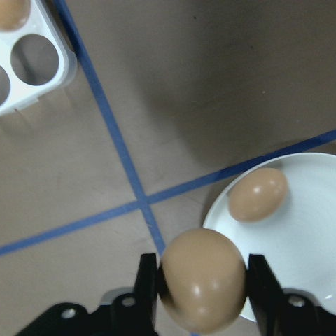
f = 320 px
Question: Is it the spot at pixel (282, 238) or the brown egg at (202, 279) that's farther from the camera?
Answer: the spot at pixel (282, 238)

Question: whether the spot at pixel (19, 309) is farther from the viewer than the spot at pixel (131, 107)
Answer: yes

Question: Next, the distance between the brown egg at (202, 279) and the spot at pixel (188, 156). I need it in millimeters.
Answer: roughly 173 mm

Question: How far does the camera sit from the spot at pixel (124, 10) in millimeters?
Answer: roughly 272 mm

